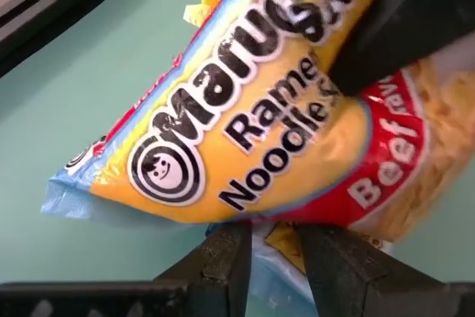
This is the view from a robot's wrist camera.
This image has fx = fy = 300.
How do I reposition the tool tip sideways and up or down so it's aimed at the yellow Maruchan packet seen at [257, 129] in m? Left 0.008 m, up 0.038 m.
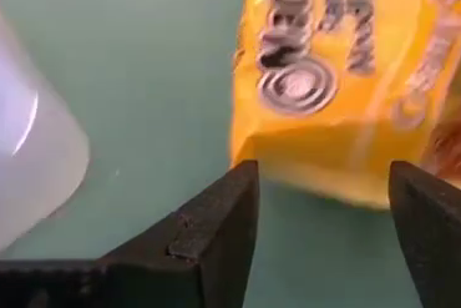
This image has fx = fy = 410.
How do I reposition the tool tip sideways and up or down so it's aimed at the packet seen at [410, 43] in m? Right 0.022 m, up 0.035 m.
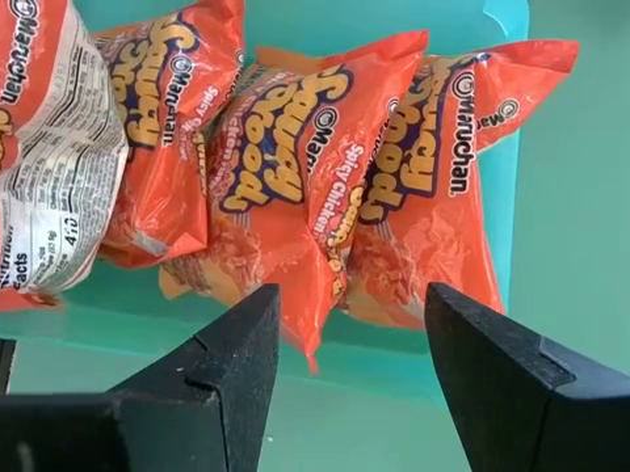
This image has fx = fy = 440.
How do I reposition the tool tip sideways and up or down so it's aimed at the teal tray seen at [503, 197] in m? Right 0.064 m, up 0.008 m.
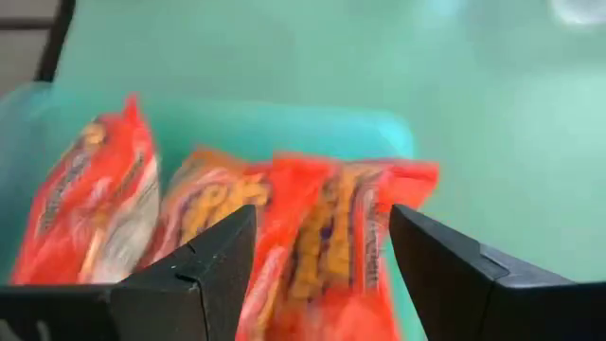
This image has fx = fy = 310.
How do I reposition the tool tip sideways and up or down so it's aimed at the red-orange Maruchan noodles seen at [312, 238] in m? Left 0.005 m, down 0.039 m.
